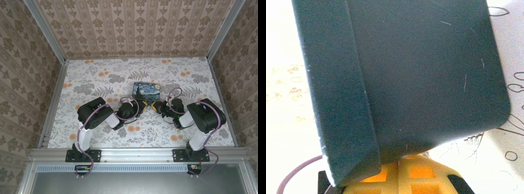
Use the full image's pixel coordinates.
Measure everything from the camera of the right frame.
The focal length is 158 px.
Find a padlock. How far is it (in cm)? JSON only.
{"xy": [427, 72], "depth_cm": 6.1}
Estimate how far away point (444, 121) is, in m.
0.061
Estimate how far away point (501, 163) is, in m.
0.076
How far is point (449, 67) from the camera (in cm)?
6.3
